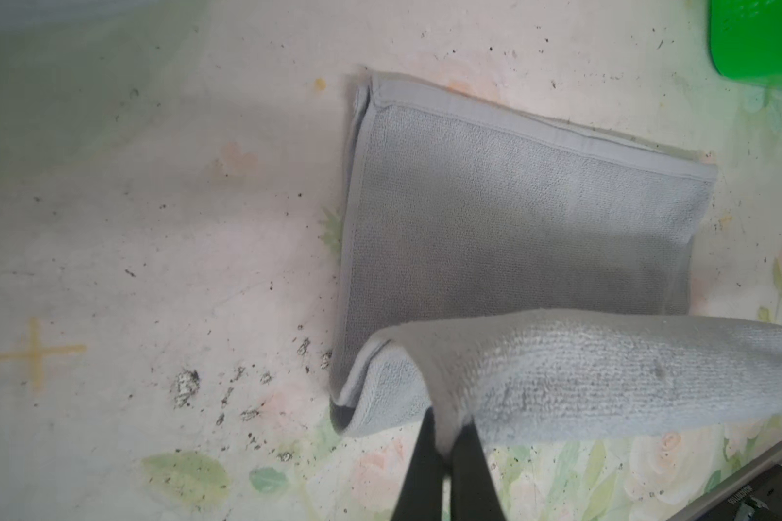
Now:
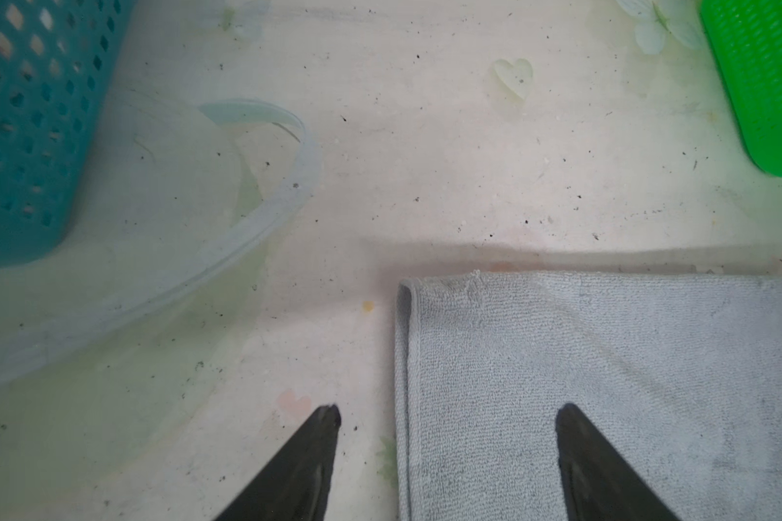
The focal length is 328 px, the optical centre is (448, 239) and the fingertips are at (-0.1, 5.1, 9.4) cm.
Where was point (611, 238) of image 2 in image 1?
[567, 90]
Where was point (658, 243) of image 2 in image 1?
[608, 109]
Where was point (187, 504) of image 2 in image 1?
[126, 221]
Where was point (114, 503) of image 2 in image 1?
[46, 201]
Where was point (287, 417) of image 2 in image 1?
[230, 168]
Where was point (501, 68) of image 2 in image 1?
out of view
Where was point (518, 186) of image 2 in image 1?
[488, 9]
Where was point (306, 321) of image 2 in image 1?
[253, 80]
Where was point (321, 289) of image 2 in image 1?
[271, 53]
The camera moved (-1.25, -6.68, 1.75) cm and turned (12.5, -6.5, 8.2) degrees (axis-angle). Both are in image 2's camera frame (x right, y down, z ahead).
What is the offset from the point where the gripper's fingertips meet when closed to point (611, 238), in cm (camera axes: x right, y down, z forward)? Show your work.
Same point in image 1: (567, 90)
Lens distortion: small, but non-square pixels can throw off triangulation
Estimated depth ≈ 25.2 cm
Right of the camera = (x − centre x) × depth / focal length = (611 − 448) × 25.2 / 328 = 12.5 cm
Down from the camera = (y − centre y) × depth / focal length = (238 − 239) × 25.2 / 328 = -0.1 cm
From the fingertips = (right, down, depth) − fingertips = (12.5, -0.1, 25.2) − (-0.1, 5.1, 9.4) = (12.6, -5.2, 15.8) cm
Is that point where the fingertips would close? no
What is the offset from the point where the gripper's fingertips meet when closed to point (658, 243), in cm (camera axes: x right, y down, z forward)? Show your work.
Same point in image 1: (608, 109)
Lens distortion: small, but non-square pixels can throw off triangulation
Estimated depth ≈ 26.1 cm
Right of the camera = (x − centre x) × depth / focal length = (658 − 448) × 26.1 / 328 = 16.7 cm
Down from the camera = (y − centre y) × depth / focal length = (243 − 239) × 26.1 / 328 = 0.3 cm
From the fingertips = (right, down, depth) − fingertips = (16.7, 0.3, 26.1) − (-0.1, 5.1, 9.4) = (16.8, -4.8, 16.7) cm
Is that point where the fingertips would close? no
